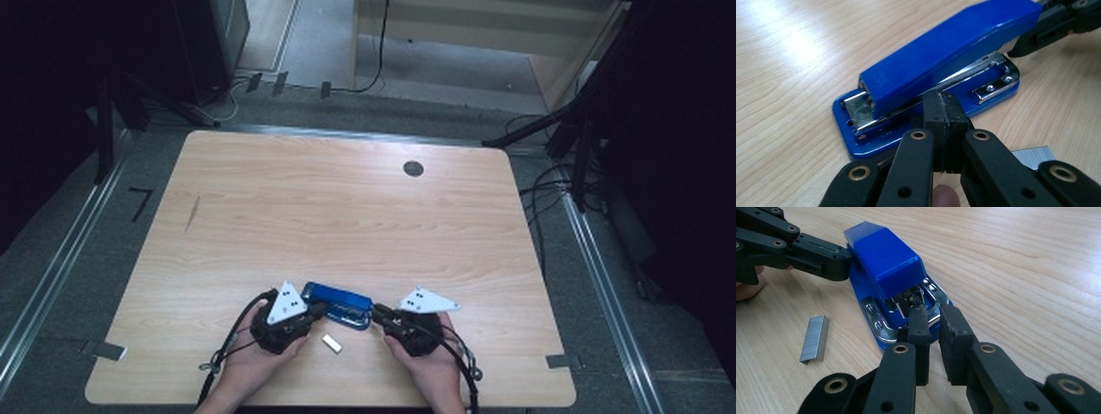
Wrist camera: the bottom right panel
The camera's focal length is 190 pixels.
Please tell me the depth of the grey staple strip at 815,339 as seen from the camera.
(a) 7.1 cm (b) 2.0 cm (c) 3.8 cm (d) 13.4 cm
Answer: d
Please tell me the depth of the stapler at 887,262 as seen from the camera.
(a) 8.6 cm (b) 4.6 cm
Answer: a
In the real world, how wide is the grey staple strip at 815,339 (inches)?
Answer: 0.6 in
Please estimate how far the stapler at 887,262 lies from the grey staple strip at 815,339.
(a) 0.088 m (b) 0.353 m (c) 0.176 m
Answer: a
